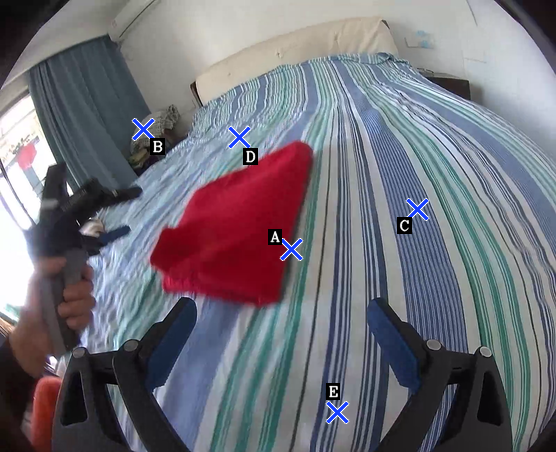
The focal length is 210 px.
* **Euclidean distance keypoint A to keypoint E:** 15 cm
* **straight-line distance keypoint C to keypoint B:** 237 cm
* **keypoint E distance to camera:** 10 cm
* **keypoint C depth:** 18 cm
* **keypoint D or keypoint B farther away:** keypoint B
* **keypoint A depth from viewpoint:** 21 cm
